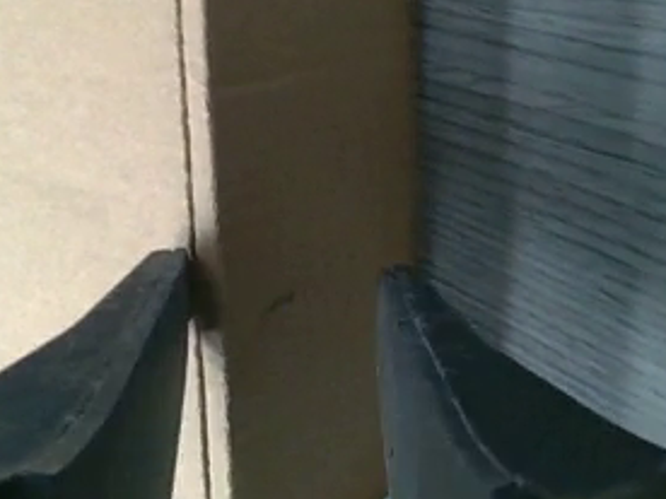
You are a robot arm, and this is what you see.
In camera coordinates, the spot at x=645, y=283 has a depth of 15 centimeters.
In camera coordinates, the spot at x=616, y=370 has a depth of 16 centimeters.
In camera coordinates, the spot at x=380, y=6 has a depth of 16 centimeters.
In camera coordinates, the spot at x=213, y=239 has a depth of 14 centimeters.
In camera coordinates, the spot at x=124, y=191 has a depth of 15 centimeters.
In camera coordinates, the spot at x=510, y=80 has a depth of 17 centimeters.
